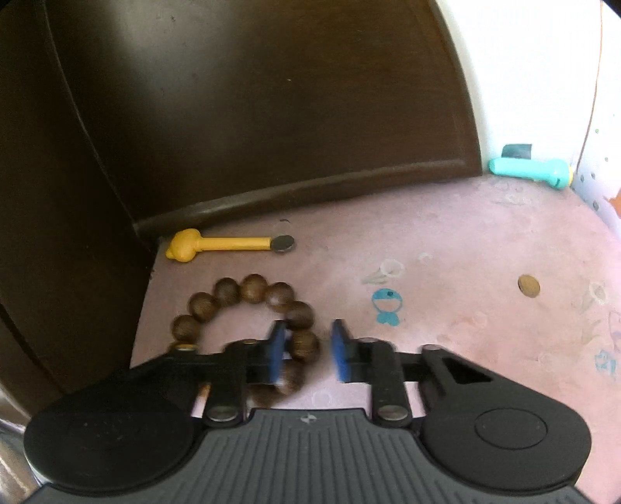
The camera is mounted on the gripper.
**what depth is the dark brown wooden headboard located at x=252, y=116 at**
~18.6 centimeters.

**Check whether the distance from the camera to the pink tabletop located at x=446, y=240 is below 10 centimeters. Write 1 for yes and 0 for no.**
0

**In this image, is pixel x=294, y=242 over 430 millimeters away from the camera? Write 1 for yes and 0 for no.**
0

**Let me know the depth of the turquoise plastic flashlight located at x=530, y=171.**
~23.9 centimeters.

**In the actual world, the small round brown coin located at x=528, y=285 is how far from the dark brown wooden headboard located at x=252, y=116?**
~23.3 centimeters.

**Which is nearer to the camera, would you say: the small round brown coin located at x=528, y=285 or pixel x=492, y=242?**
The small round brown coin located at x=528, y=285.

